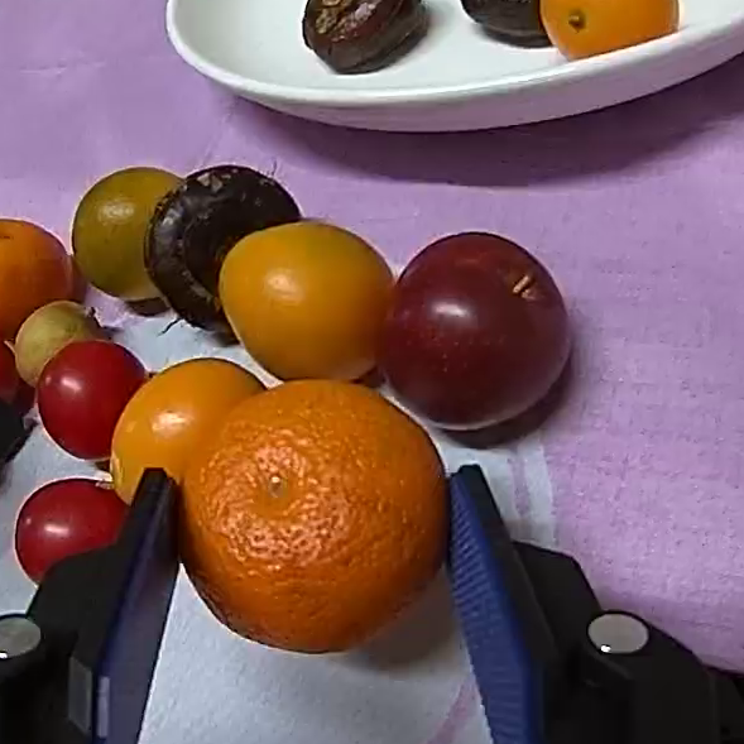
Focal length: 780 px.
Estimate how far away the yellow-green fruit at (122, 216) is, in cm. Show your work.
True size ≈ 3.6 cm
Edge pixels: (108, 293), (131, 168)
Size in pixels = √((131 - 108)² + (293 - 168)²) = 127 px
Distance = focal length · true size / size in pixels = 780 · 3.6 / 127 = 22.1 cm
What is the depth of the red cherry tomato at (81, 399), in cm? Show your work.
True size ≈ 2.9 cm
Edge pixels: (59, 445), (109, 343)
Size in pixels = √((109 - 59)² + (445 - 343)²) = 114 px
Distance = focal length · true size / size in pixels = 780 · 2.9 / 114 = 19.8 cm
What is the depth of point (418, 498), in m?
0.112
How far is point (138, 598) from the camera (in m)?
0.091
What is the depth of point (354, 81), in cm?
24.4
